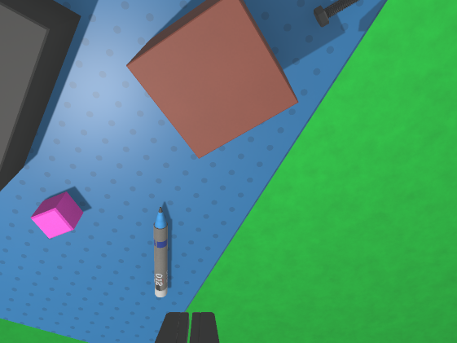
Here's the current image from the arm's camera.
Current distance from fingertips to the bolt near 337,6 in inches? Use a full sentence.
Measured at the fingertips, my distance to the bolt near 337,6 is 6.4 in.
In this picture, how far from the camera is the cube near 57,215 in inches? Use a full sentence.
Judging by eye, the cube near 57,215 is 9.2 in from the camera.
Relative to the gripper's current aim, how far over and up or down is the box near 8,72 in inches? Use a full sentence.
The gripper is lined up with the box near 8,72 once it moves 3.6 in to the left and 1.7 in up.
What two moves in the plane at right angles to the fingers would put the TCP in line with the block near 213,73 in inches? Use a full sentence.
Centering the claw on the block near 213,73 means moving it 0.2 in to the right and 1.8 in up.
Report the horizontal and vertical correction that brings the gripper in line with the spot at pixel 161,77. Report lengths in inches. Use a full sentence.
Depth aside, aligning with the spot at pixel 161,77 needs a move of 0.7 in to the left and 1.7 in up.
Sideways, where's the cube near 57,215 compared to the fingertips in inches? Use a full sentence.
The arm's lateral step to align the jaws with the cube near 57,215 is 4.0 in to the left.
What direction, left or right, puts the gripper in line with the pen near 160,254? Use a full sentence.
Relative to the end effector, the pen near 160,254 falls on the left.
